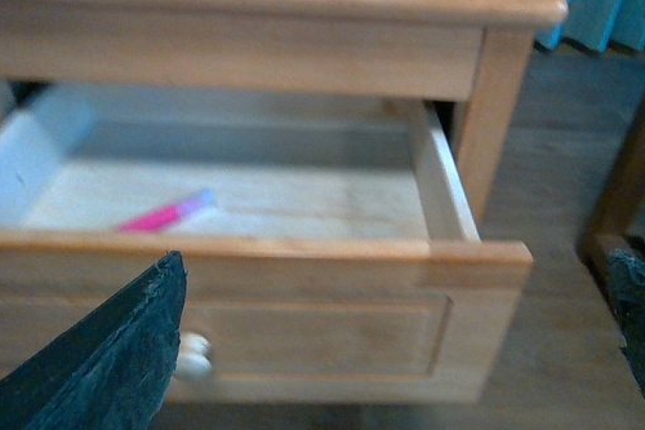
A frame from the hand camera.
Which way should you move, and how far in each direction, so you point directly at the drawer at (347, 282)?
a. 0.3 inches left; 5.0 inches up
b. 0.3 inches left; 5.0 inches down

b

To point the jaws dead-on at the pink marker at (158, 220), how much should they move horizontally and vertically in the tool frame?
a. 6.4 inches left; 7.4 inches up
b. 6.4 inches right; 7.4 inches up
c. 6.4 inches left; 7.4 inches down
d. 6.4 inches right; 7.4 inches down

c

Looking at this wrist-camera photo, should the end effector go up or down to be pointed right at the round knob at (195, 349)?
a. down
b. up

a

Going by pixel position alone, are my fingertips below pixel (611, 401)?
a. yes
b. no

b

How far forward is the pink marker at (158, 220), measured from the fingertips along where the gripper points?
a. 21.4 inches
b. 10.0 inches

b

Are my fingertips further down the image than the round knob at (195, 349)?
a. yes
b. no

b

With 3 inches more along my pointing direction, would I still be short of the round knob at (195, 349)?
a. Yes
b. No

a

